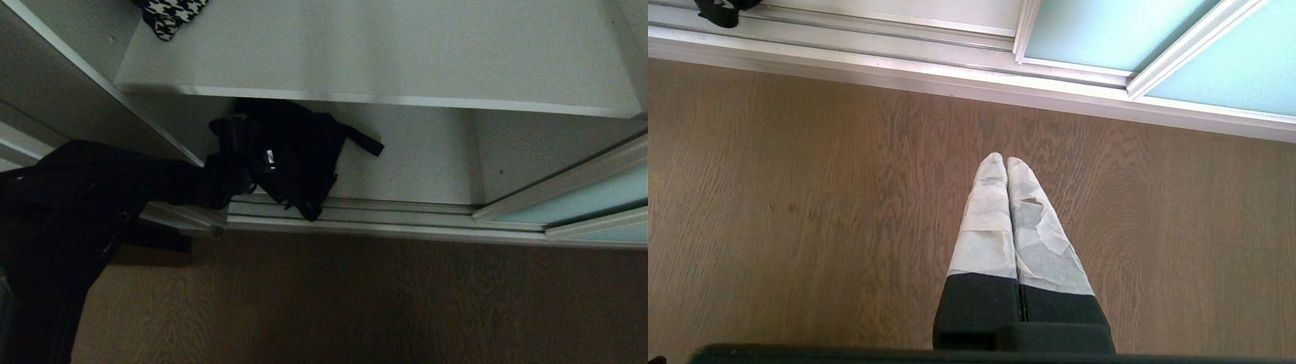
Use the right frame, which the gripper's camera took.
- camera depth of the surface at column 1123, row 334: 60cm
- camera depth of the wooden floor at pixel column 799, row 202: 60cm
- camera depth of the surface at column 924, row 218: 61cm
- camera depth of the surface at column 898, row 295: 59cm
